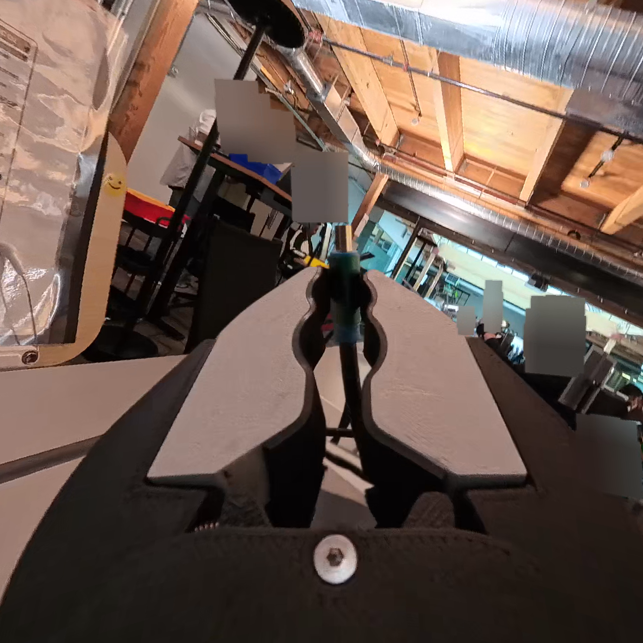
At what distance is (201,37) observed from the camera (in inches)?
181.27

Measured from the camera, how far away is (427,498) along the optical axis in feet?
0.200

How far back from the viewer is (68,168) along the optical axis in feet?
1.126

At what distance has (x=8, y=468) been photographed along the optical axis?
1.310 feet

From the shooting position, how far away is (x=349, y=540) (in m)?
0.055

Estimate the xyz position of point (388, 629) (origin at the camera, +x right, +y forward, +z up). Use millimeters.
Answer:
(8, 46, -36)

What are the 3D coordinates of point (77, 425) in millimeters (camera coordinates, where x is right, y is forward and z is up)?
(-298, 495, -123)

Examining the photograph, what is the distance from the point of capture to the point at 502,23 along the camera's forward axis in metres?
1.960

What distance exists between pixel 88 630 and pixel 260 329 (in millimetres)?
63

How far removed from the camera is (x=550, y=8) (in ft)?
6.030

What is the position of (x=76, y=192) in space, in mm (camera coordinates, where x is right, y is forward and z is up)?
(-223, 355, 122)

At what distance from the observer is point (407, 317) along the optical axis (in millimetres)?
101

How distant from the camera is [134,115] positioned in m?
2.607
